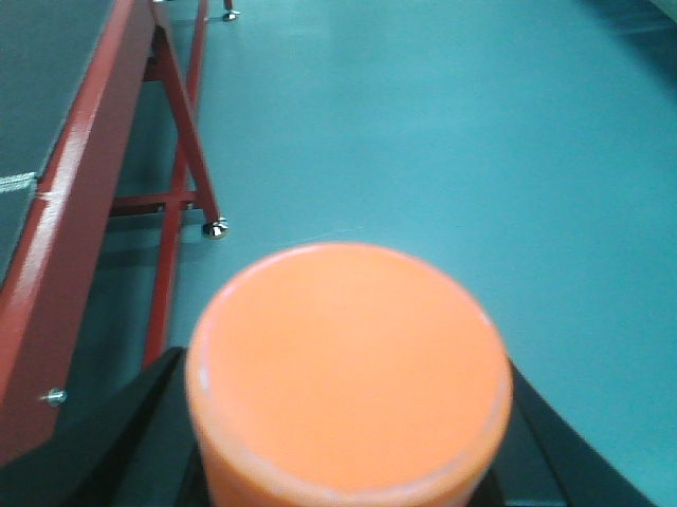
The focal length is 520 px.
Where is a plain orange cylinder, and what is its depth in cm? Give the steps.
Pixel: (349, 360)
Endpoints: (185, 374), (511, 374)
Size in the image = 511 - 185 = 326 px
Actual size ≈ 5.3 cm
Distance from the camera = focal length × actual size / size in the image = 520 × 5.3 / 326 = 8.5 cm
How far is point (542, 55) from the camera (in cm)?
204.8
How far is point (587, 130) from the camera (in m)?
1.71
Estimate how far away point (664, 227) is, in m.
1.41
